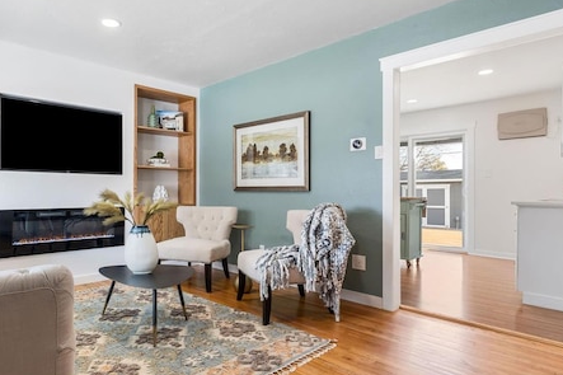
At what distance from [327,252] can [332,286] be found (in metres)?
0.28

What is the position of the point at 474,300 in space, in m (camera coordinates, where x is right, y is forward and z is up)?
(1.75, 3.47, -1.05)

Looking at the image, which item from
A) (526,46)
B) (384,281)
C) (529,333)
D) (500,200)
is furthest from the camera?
(500,200)

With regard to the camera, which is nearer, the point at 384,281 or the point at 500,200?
the point at 384,281

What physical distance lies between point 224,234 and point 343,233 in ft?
5.30

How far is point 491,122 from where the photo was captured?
617cm

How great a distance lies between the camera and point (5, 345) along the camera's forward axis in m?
1.03

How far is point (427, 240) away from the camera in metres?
7.12

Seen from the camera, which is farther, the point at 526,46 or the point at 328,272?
the point at 526,46

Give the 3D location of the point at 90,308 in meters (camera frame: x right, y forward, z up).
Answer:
(-1.62, 2.74, -1.02)

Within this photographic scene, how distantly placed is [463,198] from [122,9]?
233 inches

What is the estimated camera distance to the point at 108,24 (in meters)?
2.85

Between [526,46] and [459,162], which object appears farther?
[459,162]

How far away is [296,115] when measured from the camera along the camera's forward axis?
12.4 ft

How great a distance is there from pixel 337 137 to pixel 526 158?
3952mm

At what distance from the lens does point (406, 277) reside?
4.36 meters

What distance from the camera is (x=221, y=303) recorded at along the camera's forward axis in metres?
3.05

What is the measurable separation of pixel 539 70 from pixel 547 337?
351 centimetres

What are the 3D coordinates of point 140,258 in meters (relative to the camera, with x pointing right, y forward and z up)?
(-1.02, 2.38, -0.51)

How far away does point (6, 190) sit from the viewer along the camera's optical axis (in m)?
3.05

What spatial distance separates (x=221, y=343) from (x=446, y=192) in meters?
5.88

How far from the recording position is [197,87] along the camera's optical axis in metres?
4.75

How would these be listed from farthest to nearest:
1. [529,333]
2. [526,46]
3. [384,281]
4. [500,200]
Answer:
[500,200], [526,46], [384,281], [529,333]
